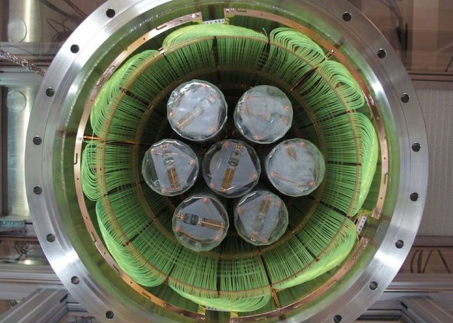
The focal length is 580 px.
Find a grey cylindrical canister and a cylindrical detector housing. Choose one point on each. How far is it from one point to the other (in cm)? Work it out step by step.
Grey cylindrical canister: at (200, 222), depth ~ 99.9 cm
Cylindrical detector housing: at (197, 110), depth ~ 96.8 cm
Gap in the image plane ~ 19.0 cm
Depth gap = 99.9 - 96.8 = 3.1 cm
Total distance = sqrt(gap in the image plane**2 + depth gap**2) = sqrt(19.0**2 + 3.1**2) = 19.3 cm
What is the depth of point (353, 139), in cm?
102.2
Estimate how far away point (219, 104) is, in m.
0.975
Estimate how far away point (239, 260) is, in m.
1.089
